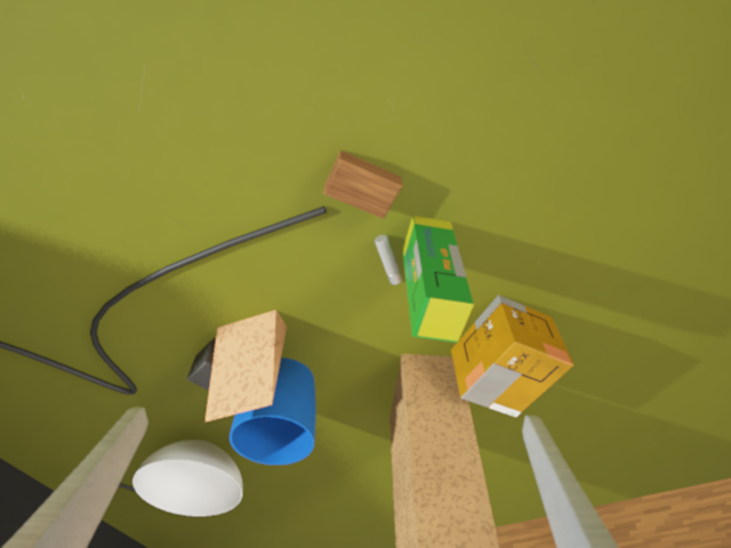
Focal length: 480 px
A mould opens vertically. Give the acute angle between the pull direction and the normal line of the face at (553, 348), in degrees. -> 90 deg
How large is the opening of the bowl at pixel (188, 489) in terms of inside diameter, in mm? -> 114 mm
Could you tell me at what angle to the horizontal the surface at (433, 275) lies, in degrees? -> 90 deg
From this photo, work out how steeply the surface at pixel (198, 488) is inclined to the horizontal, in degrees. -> 50 deg
